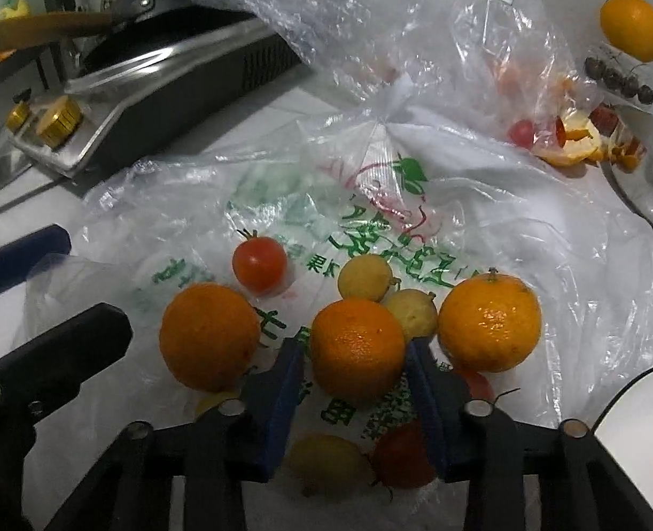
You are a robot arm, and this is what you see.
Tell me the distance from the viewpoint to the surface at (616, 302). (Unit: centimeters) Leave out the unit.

12.1

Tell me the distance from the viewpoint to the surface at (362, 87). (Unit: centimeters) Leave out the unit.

25.4

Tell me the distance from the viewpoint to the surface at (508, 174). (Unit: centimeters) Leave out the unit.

15.3

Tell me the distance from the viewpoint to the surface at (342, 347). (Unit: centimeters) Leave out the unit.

10.9

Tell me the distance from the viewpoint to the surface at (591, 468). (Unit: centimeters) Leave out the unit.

4.5

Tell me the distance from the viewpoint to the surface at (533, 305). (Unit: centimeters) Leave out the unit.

11.0

